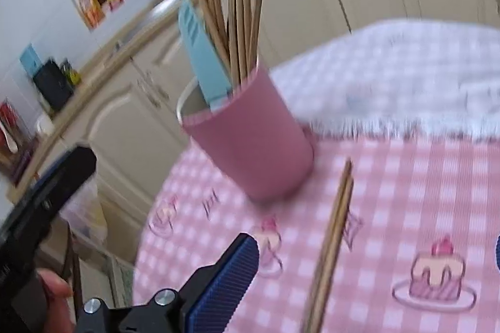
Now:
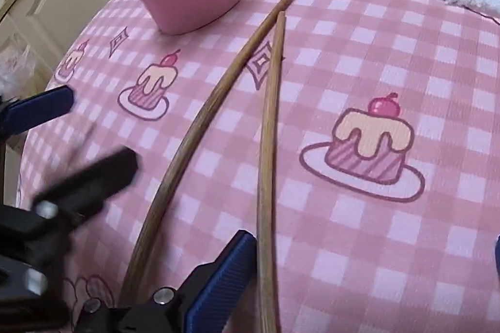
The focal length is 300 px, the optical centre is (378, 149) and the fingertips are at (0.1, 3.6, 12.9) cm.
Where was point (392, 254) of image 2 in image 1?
out of view
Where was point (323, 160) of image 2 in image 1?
[408, 293]
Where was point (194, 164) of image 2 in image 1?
[326, 308]
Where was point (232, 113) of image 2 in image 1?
[337, 269]
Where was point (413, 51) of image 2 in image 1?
[455, 195]
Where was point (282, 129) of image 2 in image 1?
[376, 276]
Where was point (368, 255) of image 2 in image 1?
out of view
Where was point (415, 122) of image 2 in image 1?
[465, 254]
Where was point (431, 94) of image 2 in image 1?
[473, 229]
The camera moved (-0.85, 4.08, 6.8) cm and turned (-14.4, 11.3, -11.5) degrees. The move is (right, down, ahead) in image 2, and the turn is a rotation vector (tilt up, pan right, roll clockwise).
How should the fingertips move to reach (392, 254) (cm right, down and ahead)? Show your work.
Match in image 1: out of view, so can't triangulate
Depth ≈ 11.3 cm
Right of the camera ≈ 0.6 cm
Down from the camera ≈ 4.2 cm
Offset = (right, down, depth) − fingertips = (0.6, 4.2, 11.3) − (0.1, 3.6, 12.9) = (0.5, 0.6, -1.6) cm
Would the fingertips close on that exact spot? yes
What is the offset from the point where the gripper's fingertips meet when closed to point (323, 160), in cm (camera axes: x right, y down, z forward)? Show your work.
Match in image 1: (408, 293)
Lens distortion: too large to triangulate
Depth ≈ 12.9 cm
Right of the camera = (x − centre x) × depth / focal length = (323 − 378) × 12.9 / 300 = -2.4 cm
Down from the camera = (y − centre y) × depth / focal length = (160 − 149) × 12.9 / 300 = 0.5 cm
Offset = (right, down, depth) − fingertips = (-2.4, 0.5, 12.9) − (0.1, 3.6, 12.9) = (-2.5, -3.1, 0.0) cm
Would the fingertips close on that exact spot? no
